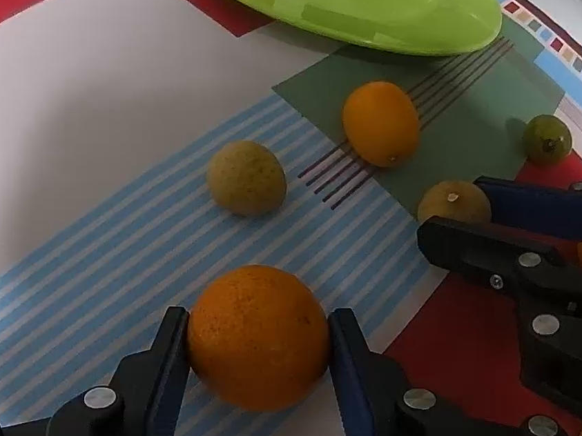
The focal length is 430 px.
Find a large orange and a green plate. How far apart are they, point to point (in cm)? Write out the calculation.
Large orange: pixel (257, 333), depth ≈ 9.5 cm
Green plate: pixel (430, 6), depth ≈ 24.0 cm
Difference across the image ≈ 19.9 cm
Depth difference = 24.0 - 9.5 = 14.5 cm
Distance = √(difference across the image² + depth difference²) = √(19.9² + 14.5²) = 24.6 cm
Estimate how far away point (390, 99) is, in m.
0.157
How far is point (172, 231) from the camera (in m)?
0.149
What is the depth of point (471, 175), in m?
0.181
